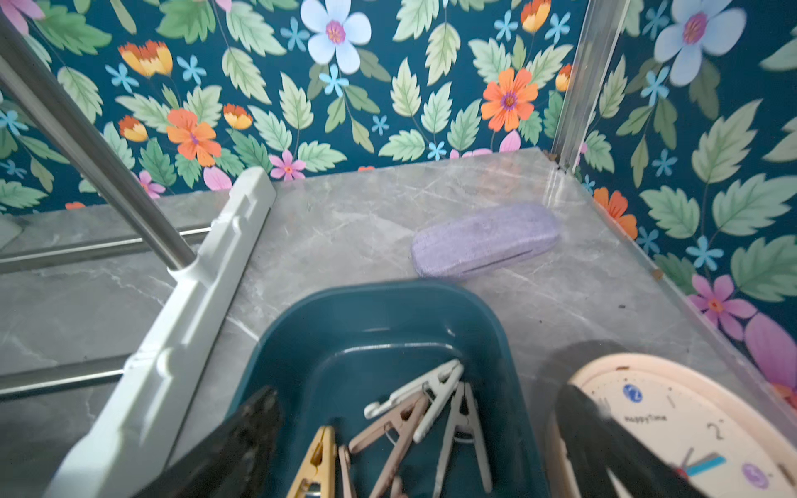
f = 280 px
Which direction, right or left in the image, do you nudge the clothespins to move it farther from the clock? Return JSON. -> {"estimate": "left"}
Would turning the camera to the left make the clock drift toward the edge of the frame? Return JSON. -> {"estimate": "yes"}
